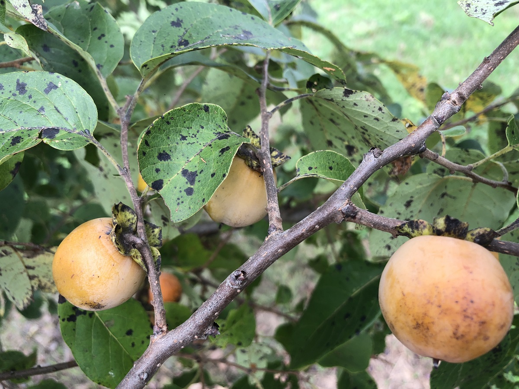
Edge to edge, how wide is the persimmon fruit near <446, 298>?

Roughly 0.046 meters.

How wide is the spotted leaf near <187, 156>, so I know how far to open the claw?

Roughly 0.045 meters.

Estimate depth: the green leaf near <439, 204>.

Roughly 0.269 meters.

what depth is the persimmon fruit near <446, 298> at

Roughly 0.188 meters.

